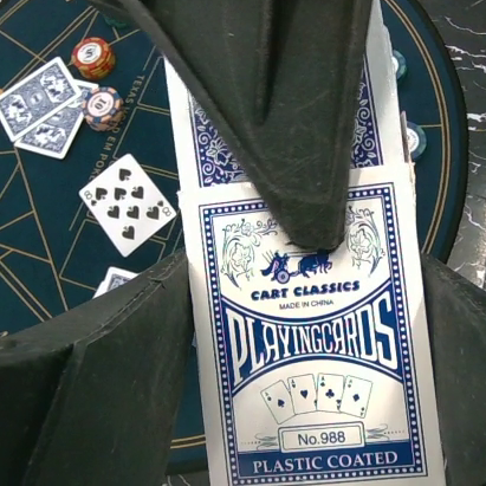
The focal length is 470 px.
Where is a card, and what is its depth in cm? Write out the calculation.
Pixel: (50, 89)
Endpoints: (1, 122), (69, 75)
Apparent size = sqrt((69 - 1)^2 + (122 - 75)^2) = 83 px
Physical size: about 8.8 cm
Distance = focal length * physical size / apparent size = 470 * 8.8 / 83 = 49.8 cm
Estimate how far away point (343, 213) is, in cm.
12.0
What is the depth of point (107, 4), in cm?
15.7
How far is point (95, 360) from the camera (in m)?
0.076
